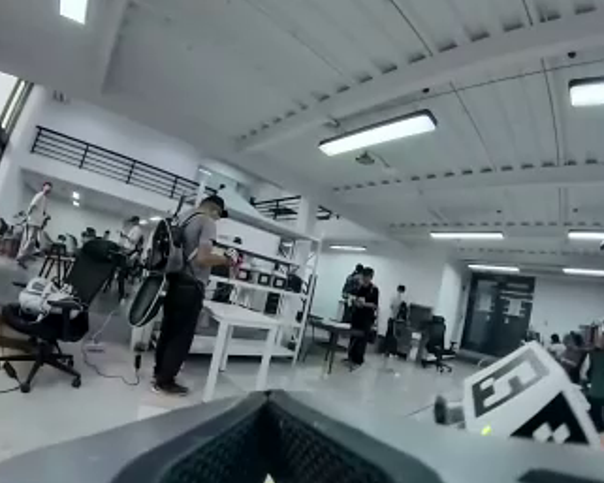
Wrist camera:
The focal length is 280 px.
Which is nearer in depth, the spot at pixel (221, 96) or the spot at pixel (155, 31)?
spot at pixel (155, 31)
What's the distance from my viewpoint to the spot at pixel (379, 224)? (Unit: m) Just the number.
5.30
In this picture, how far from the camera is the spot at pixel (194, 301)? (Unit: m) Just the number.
2.05
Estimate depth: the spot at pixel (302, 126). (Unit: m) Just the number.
2.92
